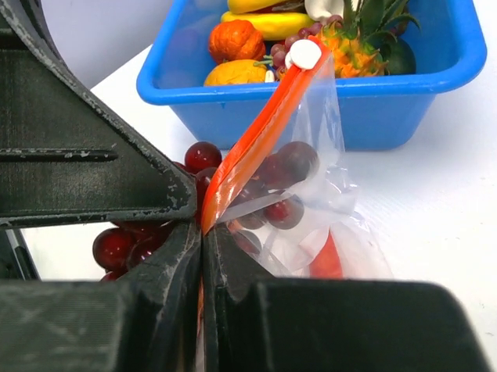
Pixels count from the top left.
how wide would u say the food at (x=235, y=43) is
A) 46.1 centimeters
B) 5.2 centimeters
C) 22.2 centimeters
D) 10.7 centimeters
B
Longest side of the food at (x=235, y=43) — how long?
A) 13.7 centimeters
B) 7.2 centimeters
B
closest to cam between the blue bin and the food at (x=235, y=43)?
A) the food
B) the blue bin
B
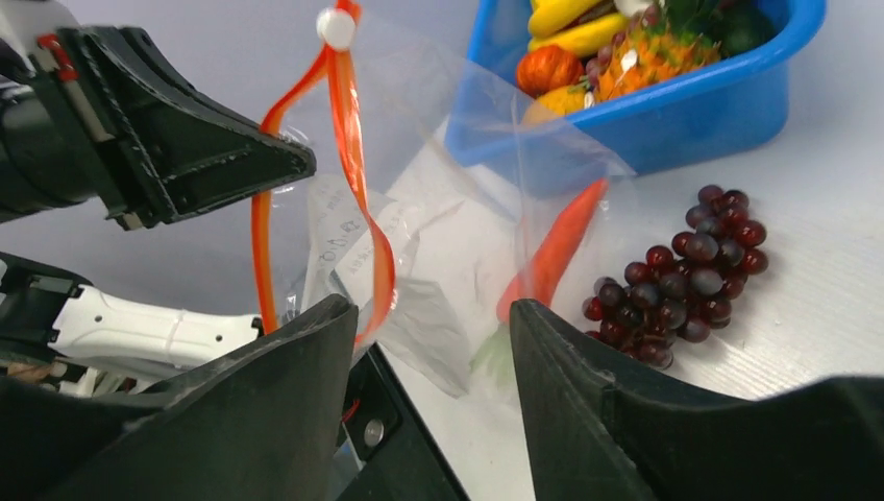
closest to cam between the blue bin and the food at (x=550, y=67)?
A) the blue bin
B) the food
A
